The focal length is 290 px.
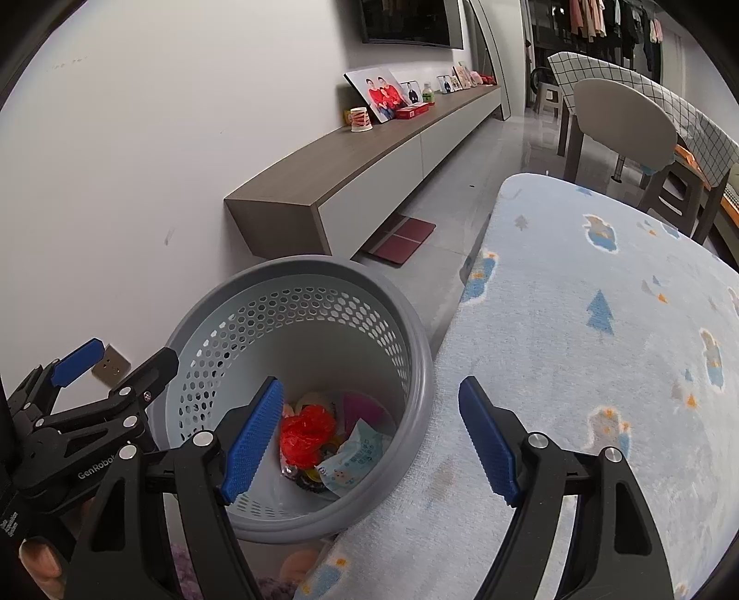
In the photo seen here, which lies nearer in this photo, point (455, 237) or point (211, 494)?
point (211, 494)

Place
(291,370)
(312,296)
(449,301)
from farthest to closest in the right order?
1. (449,301)
2. (291,370)
3. (312,296)

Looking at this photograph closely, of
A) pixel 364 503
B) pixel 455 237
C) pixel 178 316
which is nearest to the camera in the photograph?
pixel 364 503

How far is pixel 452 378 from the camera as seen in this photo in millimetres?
201

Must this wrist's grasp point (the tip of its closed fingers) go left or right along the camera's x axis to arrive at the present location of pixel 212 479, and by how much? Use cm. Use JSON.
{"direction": "left", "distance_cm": 4.5}

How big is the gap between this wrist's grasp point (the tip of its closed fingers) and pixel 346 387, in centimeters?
31.0

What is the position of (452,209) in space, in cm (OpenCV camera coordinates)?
(34.2, -44.1, 109.7)

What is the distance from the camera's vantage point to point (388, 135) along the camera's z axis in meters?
0.739

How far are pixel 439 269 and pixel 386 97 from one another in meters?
0.713

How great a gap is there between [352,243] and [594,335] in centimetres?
57.4

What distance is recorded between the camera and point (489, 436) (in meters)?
0.082

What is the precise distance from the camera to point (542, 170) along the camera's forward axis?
1336 mm

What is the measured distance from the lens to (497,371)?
19.8cm

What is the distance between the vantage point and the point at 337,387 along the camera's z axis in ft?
1.407

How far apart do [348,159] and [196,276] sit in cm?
49.8

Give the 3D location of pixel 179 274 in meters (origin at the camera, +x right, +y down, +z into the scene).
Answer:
(-0.481, -0.103, 0.591)

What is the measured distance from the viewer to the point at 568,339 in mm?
202

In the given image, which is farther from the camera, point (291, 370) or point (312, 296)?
point (291, 370)

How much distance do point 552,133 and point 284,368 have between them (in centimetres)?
302.1

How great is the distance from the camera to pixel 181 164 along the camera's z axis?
486 millimetres

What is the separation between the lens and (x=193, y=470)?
0.058 meters

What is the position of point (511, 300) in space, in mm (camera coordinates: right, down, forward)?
(127, -14, 237)

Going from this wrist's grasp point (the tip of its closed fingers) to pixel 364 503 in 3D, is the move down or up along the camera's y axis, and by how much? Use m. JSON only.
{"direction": "down", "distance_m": 0.075}

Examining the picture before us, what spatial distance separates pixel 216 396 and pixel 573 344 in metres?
0.380

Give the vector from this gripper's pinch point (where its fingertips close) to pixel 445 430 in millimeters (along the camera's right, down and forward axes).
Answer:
(50, 42, 48)

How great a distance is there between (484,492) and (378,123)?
42.27 inches

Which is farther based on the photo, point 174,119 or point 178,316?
point 178,316
